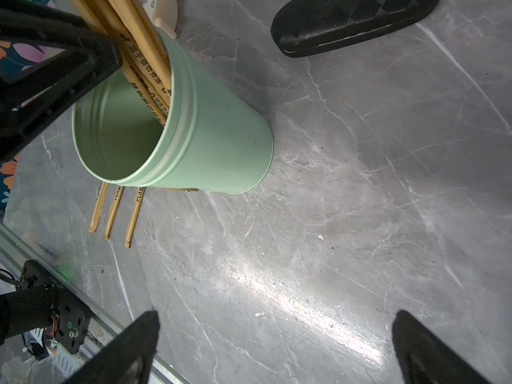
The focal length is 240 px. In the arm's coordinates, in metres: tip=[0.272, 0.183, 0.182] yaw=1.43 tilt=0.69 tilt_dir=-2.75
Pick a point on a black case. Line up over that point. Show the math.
Black case: pixel (343, 13)
Spot straight below the gripper: (331, 260)
Offset right in the image ≈ 0.022 m
Offset up in the image ≈ 0.222 m
Image right, in the arm's axes = (cos(yaw), sin(yaw)) = (cos(1.43), sin(1.43)) = (0.140, 0.990)
Image up, in the arm's axes = (-sin(yaw), cos(yaw)) = (-0.990, 0.140)
Move = offset right × image right + offset up × image up = 0.022 × (0.140, 0.990) + 0.222 × (-0.990, 0.140) = (-0.217, 0.053) m
New position = tip + move = (0.272, 0.183) + (-0.217, 0.053) = (0.055, 0.236) m
Length of the move = √((-0.217)² + 0.053²) = 0.223 m
Lined up before moving (within 0.02 m)? 0.223 ≥ 0.02, so no
